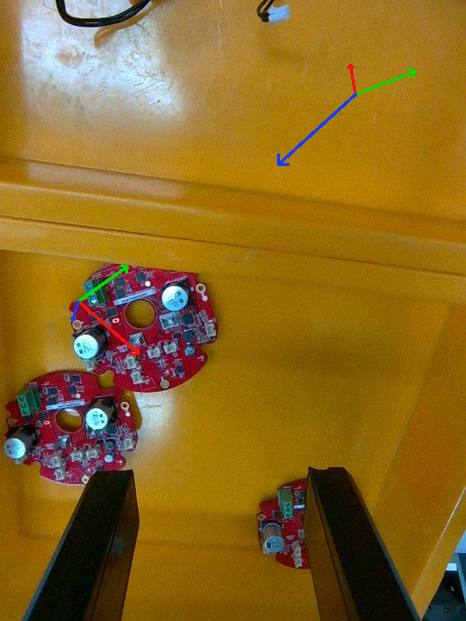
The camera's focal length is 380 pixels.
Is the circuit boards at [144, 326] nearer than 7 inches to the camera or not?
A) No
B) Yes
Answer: A
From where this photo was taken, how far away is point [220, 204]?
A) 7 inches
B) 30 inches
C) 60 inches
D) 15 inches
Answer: A
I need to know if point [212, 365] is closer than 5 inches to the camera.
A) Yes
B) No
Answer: B
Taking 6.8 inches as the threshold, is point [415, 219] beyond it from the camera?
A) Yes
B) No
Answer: A
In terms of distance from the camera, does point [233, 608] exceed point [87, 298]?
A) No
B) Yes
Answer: B
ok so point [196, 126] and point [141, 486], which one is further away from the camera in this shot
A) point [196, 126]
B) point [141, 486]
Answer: B
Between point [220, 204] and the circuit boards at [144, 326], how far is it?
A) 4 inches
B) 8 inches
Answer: A
